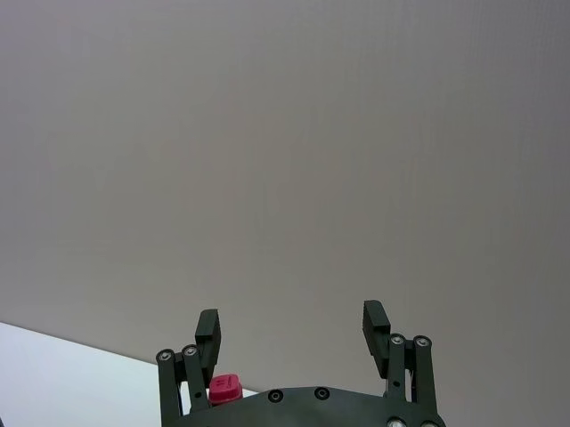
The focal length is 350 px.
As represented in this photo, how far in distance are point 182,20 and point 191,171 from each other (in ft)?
0.46

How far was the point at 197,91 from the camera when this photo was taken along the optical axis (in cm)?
33.3

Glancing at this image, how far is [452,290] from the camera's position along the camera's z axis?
11.50 inches

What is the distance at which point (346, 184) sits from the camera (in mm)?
304

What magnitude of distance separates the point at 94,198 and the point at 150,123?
0.12m

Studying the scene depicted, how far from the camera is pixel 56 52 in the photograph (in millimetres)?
374

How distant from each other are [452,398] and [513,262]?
0.452 feet

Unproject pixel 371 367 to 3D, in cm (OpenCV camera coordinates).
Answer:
(8.6, 14.8, 33.5)

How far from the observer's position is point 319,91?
0.964ft

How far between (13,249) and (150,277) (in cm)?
22.3

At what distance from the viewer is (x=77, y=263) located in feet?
1.44

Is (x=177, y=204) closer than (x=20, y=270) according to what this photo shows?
Yes

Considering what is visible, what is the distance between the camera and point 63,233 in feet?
1.43

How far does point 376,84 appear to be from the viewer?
0.28 metres

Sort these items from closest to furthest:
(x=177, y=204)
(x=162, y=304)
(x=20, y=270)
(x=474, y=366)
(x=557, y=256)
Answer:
(x=557, y=256)
(x=474, y=366)
(x=177, y=204)
(x=162, y=304)
(x=20, y=270)

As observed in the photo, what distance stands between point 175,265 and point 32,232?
218 mm

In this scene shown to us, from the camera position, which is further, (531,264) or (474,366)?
(474,366)

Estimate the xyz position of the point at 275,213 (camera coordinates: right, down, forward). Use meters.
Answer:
(-0.007, -0.001, 0.334)

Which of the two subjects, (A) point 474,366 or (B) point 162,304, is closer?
(A) point 474,366

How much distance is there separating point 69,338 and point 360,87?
1.624ft

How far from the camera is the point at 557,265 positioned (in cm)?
26.0

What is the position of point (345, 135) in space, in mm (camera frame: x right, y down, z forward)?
(53, -66, 295)

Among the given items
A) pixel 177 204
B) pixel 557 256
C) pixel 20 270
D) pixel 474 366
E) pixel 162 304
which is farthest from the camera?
pixel 20 270
